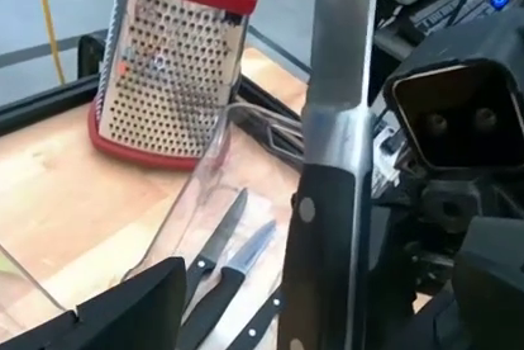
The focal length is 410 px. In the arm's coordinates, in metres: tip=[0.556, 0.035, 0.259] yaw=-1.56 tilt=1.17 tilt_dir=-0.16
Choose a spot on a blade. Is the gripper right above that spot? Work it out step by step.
Blade: at (243, 260)
Spot straight below the gripper: (317, 268)
Gap right in the image ≈ 0.047 m (measured parallel to the ground, though from here the point appears left of the landing spot)
Gap up in the image ≈ 0.179 m
Image right, in the arm's axes = (cos(yaw), sin(yaw)) = (cos(-1.56), sin(-1.56)) = (0.011, -1.000)
Image up, in the arm's axes = (-sin(yaw), cos(yaw)) = (1.000, 0.011)
Move = gap right × image right + gap up × image up = 0.047 × (0.011, -1.000) + 0.179 × (1.000, 0.011) = (0.180, -0.045) m
New position = tip + move = (0.556, 0.035) + (0.180, -0.045) = (0.736, -0.010) m
Distance to move = √(0.180² + (-0.045)²) = 0.186 m
Lined up (within 0.02 m)? 0.186 ≥ 0.02, so no
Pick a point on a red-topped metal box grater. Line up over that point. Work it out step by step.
Red-topped metal box grater: at (184, 4)
Spot straight below the gripper: (317, 268)
Gap right in the image ≈ -0.069 m
Gap up in the image ≈ 0.284 m
Image right, in the arm's axes = (cos(yaw), sin(yaw)) = (cos(-1.56), sin(-1.56)) = (0.011, -1.000)
Image up, in the arm's axes = (-sin(yaw), cos(yaw)) = (1.000, 0.011)
Move = gap right × image right + gap up × image up = -0.069 × (0.011, -1.000) + 0.284 × (1.000, 0.011) = (0.283, 0.072) m
New position = tip + move = (0.556, 0.035) + (0.283, 0.072) = (0.839, 0.107) m
Distance to move = √(0.283² + 0.072²) = 0.292 m
Lined up already (within 0.02 m)? 0.292 ≥ 0.02, so no
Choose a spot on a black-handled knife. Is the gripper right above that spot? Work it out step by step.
Black-handled knife: at (241, 349)
Spot straight below the gripper: (317, 268)
Gap right in the image ≈ 0.052 m (measured parallel to the ground, though from here the point appears left of the landing spot)
Gap up in the image ≈ 0.090 m (measured parallel to the ground, though from here the point appears below the landing spot)
Image right, in the arm's axes = (cos(yaw), sin(yaw)) = (cos(-1.56), sin(-1.56)) = (0.011, -1.000)
Image up, in the arm's axes = (-sin(yaw), cos(yaw)) = (1.000, 0.011)
Move = gap right × image right + gap up × image up = 0.052 × (0.011, -1.000) + 0.090 × (1.000, 0.011) = (0.091, -0.051) m
New position = tip + move = (0.556, 0.035) + (0.091, -0.051) = (0.647, -0.016) m
Distance to move = √(0.091² + (-0.051)²) = 0.104 m
Lined up (within 0.02 m)? 0.104 ≥ 0.02, so no
